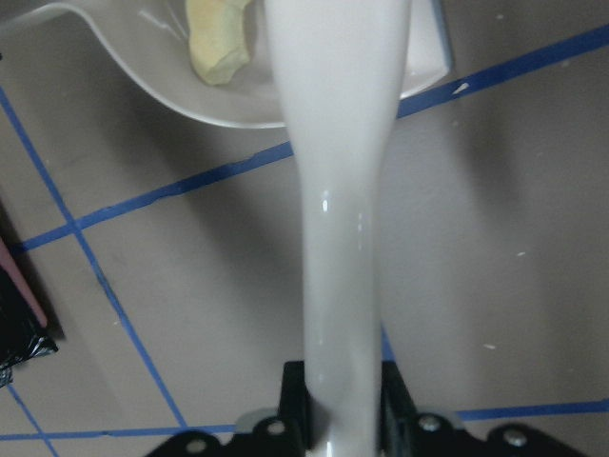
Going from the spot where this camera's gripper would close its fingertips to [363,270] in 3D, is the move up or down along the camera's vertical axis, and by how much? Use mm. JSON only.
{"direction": "up", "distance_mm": 47}

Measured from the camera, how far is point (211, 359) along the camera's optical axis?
40.4cm

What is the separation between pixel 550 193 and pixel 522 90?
0.06 metres

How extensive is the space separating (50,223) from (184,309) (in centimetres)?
14.5

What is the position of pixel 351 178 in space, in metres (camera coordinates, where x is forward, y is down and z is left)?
(0.114, -0.013, -0.012)

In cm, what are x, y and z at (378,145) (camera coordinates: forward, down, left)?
(11.5, -2.2, -1.9)

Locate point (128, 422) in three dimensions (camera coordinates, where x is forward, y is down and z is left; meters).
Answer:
(0.482, 0.210, 0.194)

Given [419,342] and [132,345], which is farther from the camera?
[132,345]

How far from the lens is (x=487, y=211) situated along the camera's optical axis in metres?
0.28

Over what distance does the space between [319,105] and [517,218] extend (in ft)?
0.68

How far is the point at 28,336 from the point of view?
1.391 feet

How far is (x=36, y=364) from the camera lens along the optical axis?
1.620ft

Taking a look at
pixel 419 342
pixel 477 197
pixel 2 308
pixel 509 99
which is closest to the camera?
pixel 509 99

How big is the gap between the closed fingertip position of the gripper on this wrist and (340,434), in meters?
0.03

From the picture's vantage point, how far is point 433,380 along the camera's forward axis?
33.8 cm

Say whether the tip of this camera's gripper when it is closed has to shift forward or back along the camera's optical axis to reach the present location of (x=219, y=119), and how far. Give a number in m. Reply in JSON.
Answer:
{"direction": "forward", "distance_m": 0.086}

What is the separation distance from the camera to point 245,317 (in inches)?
14.58

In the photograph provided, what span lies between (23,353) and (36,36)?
0.954 feet

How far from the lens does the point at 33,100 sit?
13.75 inches

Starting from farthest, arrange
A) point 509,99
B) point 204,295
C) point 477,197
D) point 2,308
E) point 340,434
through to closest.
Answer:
1. point 2,308
2. point 204,295
3. point 477,197
4. point 509,99
5. point 340,434

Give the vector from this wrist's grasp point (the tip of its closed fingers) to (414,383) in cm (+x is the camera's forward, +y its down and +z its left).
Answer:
(18.3, 6.1, -7.2)

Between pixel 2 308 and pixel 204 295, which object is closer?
pixel 204 295

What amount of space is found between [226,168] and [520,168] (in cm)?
19.4

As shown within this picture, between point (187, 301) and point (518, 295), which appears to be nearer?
point (518, 295)

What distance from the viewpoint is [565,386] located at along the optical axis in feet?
1.00

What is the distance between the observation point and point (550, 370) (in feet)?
1.00

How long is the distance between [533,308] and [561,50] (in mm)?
159
